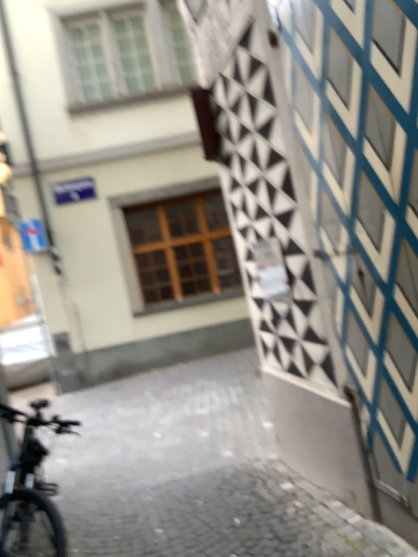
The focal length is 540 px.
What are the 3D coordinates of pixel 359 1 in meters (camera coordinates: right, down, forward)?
(0.55, -1.01, 1.99)

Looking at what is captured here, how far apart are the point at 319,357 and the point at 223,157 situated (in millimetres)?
1678

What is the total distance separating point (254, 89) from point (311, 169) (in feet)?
2.65

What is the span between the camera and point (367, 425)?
2.72 m

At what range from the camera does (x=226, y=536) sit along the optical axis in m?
3.11

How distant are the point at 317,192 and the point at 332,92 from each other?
51 centimetres

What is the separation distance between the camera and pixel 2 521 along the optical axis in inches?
106

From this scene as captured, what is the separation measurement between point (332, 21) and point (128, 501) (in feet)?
11.2

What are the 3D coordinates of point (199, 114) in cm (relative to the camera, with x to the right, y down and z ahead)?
(-8, -127, 423)

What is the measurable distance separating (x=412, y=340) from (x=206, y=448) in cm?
302

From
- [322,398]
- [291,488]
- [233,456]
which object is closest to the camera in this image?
[322,398]

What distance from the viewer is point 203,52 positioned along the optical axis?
3905mm

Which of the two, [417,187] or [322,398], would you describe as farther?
[322,398]

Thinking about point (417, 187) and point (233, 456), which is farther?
point (233, 456)

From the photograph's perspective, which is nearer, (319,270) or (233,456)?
(319,270)

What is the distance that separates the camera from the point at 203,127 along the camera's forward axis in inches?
166

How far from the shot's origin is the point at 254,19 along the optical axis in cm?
301

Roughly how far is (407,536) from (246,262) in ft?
6.84

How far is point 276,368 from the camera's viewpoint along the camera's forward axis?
3.81m

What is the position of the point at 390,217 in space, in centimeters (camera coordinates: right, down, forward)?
(71, -24, 213)

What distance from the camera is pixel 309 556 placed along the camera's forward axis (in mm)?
2669

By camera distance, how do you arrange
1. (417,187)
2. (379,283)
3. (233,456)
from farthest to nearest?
(233,456)
(379,283)
(417,187)

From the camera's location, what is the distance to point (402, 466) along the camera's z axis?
2428 millimetres
